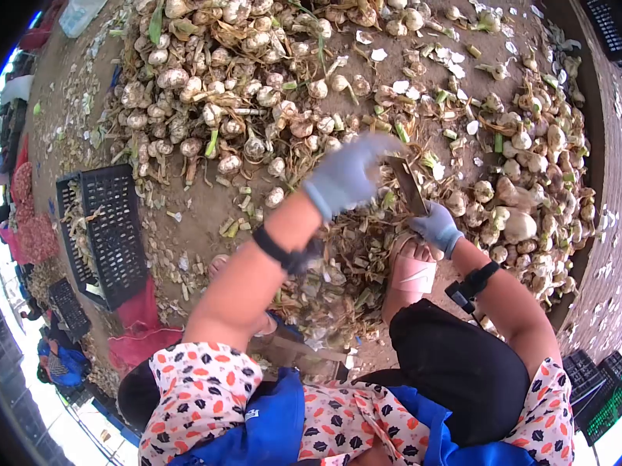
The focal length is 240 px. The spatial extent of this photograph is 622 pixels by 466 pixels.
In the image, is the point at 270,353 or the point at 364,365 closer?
the point at 364,365

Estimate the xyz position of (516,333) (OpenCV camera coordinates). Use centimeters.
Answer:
(30.4, 15.2, 23.4)

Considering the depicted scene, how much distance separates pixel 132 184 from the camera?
615 millimetres

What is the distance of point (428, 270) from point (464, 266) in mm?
133

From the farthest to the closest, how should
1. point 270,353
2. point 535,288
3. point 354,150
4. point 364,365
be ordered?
point 270,353 > point 364,365 > point 535,288 > point 354,150

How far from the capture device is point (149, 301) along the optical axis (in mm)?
733

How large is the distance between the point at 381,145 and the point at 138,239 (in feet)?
2.63

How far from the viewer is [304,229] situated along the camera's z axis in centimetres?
29.9

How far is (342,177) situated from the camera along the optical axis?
11.33 inches

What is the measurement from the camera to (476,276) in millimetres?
321

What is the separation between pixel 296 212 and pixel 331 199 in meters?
0.05

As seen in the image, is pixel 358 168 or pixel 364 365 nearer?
pixel 358 168

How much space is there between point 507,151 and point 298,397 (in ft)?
1.96

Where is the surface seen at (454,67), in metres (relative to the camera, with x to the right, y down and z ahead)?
(0.314, -0.380, 0.371)

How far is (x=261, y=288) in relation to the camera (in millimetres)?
294

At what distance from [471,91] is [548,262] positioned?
0.45 metres

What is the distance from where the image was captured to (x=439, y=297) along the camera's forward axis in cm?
54.3

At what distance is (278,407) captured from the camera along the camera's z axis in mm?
190

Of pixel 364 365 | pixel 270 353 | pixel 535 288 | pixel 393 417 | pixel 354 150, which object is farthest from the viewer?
pixel 270 353

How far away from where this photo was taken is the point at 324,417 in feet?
0.57

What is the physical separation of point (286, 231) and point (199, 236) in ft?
1.43

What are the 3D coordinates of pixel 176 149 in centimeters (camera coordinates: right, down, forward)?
(-37.4, -22.8, 55.6)
